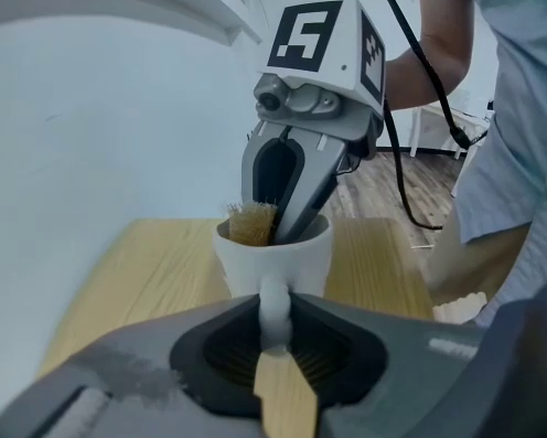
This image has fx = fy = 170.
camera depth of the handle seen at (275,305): 0.092 meters
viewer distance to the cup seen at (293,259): 0.112 meters
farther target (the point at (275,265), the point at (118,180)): The point at (118,180)
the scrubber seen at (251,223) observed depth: 0.127 meters
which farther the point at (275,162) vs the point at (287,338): The point at (275,162)
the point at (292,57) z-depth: 0.089 meters
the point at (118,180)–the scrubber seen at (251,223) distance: 0.450 meters
